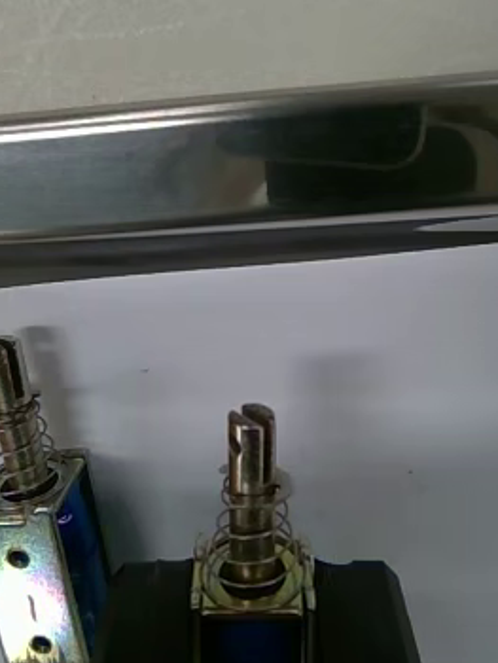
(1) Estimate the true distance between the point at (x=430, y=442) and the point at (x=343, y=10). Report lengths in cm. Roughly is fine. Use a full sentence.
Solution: The estimated distance from the point at (x=343, y=10) to the point at (x=430, y=442) is 6cm.
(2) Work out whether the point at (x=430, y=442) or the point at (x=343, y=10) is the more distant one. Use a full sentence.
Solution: Of the point at (x=430, y=442) and the point at (x=343, y=10), the one sitting further away is the point at (x=430, y=442).
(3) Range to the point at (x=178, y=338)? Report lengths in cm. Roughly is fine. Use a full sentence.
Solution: The distance from the camera to the point at (x=178, y=338) is 11cm.
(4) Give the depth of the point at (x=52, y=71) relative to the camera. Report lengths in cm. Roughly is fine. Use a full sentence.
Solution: Measured from the camera, the point at (x=52, y=71) is 10cm away.
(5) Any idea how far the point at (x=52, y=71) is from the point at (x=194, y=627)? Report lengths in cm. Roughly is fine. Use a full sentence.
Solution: The segment joining the point at (x=52, y=71) and the point at (x=194, y=627) has a length of 7cm.
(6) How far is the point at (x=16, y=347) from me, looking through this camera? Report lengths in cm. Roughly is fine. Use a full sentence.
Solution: Seen from the camera, the point at (x=16, y=347) lies at a depth of 11cm.
